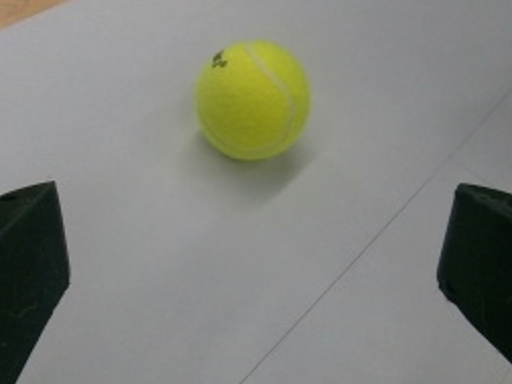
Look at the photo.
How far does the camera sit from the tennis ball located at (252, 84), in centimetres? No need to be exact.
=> 23 centimetres
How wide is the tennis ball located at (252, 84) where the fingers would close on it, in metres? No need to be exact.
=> 0.06 metres
